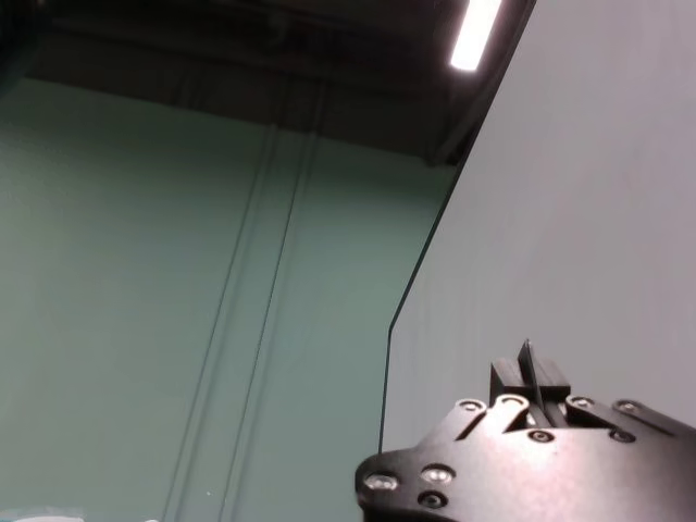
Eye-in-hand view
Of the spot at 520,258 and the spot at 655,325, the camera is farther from the spot at 520,258.
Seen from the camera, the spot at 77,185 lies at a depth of 2.00 meters.
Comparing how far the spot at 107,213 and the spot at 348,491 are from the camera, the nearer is the spot at 348,491.
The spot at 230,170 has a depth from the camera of 2.13 meters.
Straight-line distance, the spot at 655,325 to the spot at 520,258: 0.20 meters.
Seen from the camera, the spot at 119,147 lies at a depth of 2.11 meters.
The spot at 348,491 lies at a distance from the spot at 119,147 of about 1.29 meters.
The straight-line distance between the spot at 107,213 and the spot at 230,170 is 0.40 meters.
